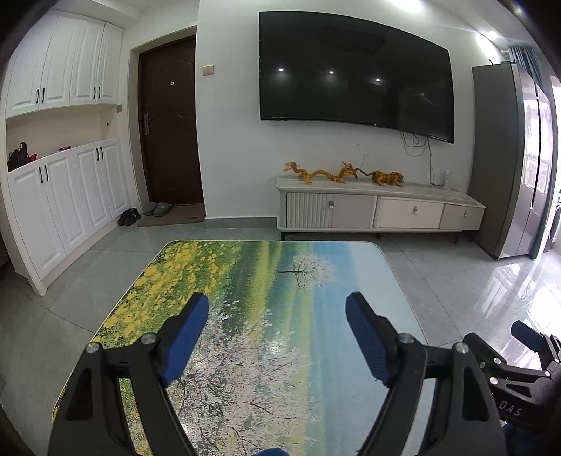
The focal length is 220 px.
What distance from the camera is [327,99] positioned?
1192mm

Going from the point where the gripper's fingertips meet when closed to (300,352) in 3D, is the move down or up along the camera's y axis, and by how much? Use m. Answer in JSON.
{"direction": "down", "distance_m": 0.134}

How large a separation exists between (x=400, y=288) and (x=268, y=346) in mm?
283

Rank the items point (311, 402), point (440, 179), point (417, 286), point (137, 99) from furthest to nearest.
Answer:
point (137, 99)
point (440, 179)
point (417, 286)
point (311, 402)

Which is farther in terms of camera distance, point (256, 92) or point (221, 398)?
point (256, 92)

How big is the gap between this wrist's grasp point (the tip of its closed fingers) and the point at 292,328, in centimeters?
22.1

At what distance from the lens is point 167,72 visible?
159.5cm

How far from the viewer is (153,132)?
6.290 ft

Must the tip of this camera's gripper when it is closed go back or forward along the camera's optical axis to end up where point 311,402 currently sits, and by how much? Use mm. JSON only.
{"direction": "forward", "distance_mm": 75}

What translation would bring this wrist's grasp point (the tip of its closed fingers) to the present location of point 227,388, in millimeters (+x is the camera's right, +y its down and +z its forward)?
(-65, 164, 94)

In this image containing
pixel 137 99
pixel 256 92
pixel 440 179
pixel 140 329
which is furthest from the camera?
pixel 137 99

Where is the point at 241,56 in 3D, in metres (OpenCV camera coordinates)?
(-0.257, -1.274, 1.114)

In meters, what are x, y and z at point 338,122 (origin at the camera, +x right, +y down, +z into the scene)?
(0.427, -0.791, 1.314)

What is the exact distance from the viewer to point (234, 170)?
1521mm

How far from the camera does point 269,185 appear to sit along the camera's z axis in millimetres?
1557

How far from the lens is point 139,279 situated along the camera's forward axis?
0.428 metres

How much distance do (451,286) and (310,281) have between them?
3.806ft

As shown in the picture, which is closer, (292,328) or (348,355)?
(348,355)

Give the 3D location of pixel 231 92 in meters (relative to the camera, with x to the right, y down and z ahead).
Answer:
(-0.325, -1.011, 1.250)

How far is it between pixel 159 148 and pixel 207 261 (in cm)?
216.8

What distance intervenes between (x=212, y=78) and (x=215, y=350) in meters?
1.644

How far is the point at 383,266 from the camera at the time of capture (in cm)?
45.1

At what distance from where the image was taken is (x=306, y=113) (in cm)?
124.9

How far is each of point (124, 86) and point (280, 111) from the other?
1.866 metres

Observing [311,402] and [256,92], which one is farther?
[256,92]

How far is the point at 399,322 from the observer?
30.5 centimetres

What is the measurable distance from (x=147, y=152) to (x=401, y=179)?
255.5 cm
